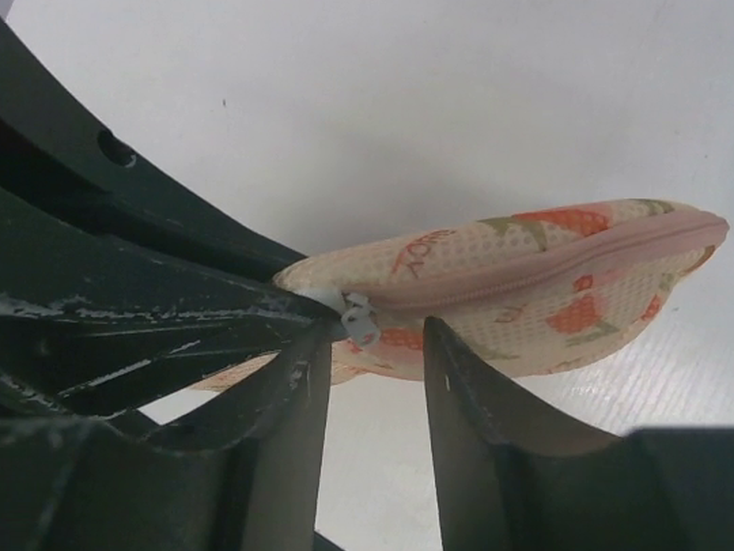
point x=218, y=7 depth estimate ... 46 cm
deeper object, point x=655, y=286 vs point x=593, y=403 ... point x=593, y=403
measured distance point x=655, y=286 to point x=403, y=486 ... 27 cm
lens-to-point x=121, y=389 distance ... 14 cm
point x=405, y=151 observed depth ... 40 cm
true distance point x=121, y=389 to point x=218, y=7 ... 42 cm
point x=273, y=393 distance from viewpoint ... 9 cm
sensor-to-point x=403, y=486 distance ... 38 cm
